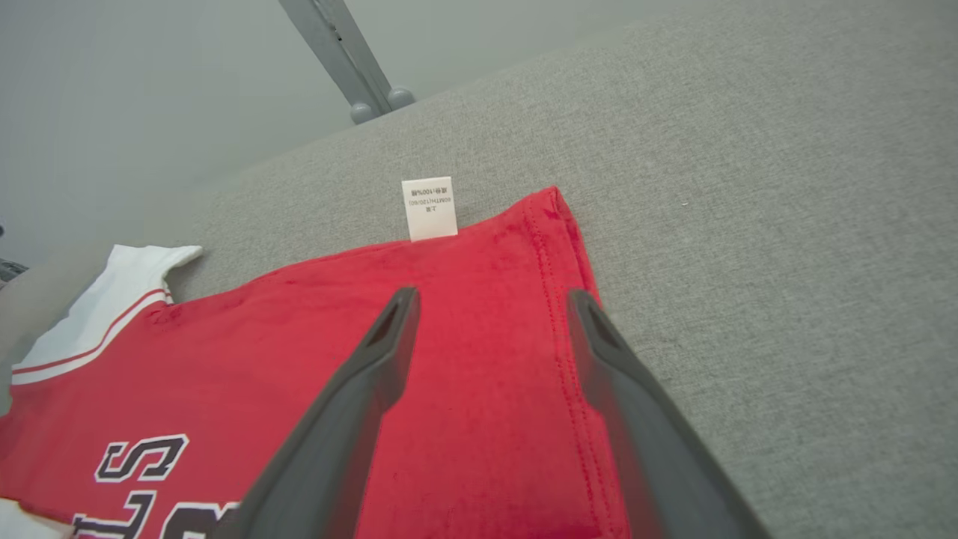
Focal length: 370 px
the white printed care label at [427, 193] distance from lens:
19.1 cm
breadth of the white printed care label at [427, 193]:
2.5 cm
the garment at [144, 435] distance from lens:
20.0 cm
